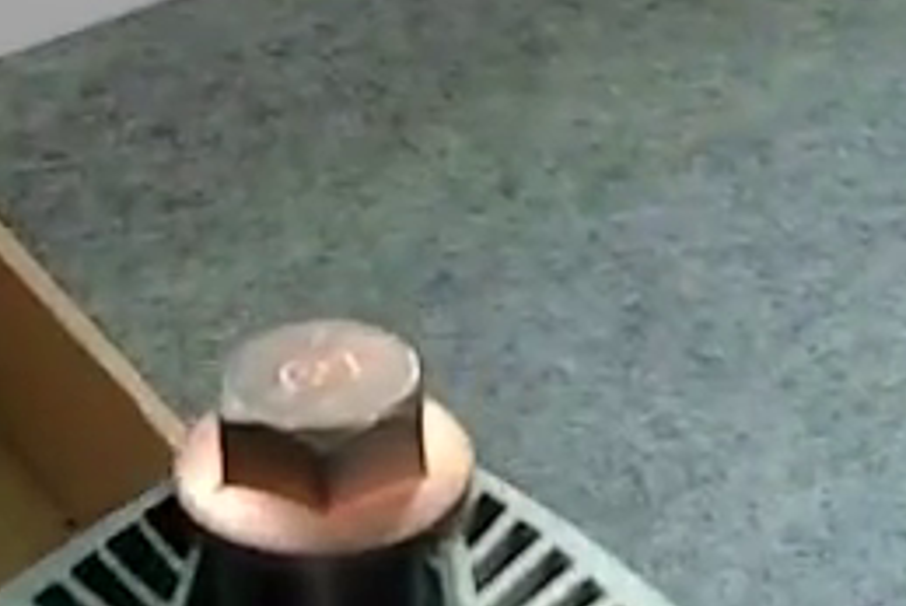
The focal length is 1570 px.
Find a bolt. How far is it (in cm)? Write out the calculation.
Position in the image: (320, 411)
Opposite edges: (218, 416), (421, 416)
Size in the image = 421 - 218 = 203 px
Actual size ~ 1.5 cm
Distance = focal length * actual size / size in the image = 1570 * 1.5 / 203 = 11.6 cm
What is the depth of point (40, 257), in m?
0.413
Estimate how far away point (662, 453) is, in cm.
36.0
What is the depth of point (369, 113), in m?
0.464
